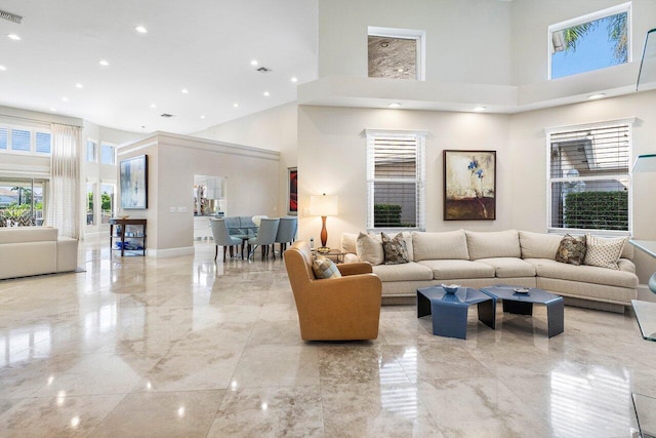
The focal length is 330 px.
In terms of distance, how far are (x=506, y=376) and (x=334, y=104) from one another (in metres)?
4.19

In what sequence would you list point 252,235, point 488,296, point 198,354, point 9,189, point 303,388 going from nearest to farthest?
1. point 303,388
2. point 198,354
3. point 488,296
4. point 252,235
5. point 9,189

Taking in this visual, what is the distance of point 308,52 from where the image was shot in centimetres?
693

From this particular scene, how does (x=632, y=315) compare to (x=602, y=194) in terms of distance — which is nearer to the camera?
(x=632, y=315)

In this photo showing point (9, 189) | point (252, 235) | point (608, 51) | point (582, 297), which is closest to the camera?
point (582, 297)

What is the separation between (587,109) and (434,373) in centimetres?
491

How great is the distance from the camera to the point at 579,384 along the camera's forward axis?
2.32 m

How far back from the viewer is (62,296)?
4.50 metres

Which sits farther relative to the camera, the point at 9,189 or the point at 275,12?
the point at 9,189

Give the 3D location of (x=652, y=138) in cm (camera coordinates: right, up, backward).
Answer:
(450, 111, -456)

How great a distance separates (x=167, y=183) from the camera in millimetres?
8141

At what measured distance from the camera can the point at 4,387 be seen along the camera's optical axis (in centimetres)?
225

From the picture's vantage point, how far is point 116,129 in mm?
13242

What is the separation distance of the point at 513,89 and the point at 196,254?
25.2 feet

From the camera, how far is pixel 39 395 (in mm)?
2156

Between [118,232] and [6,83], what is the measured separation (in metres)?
4.55

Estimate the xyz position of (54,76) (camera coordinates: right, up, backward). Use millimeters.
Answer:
(-6604, 3445, -7941)

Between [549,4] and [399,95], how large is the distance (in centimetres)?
293

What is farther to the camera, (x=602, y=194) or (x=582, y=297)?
(x=602, y=194)

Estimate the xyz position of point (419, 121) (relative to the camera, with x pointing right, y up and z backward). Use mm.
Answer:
(1524, 1618, -5457)

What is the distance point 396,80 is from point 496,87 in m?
1.66

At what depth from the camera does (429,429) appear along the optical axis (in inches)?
72.3

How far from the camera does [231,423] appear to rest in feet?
6.19
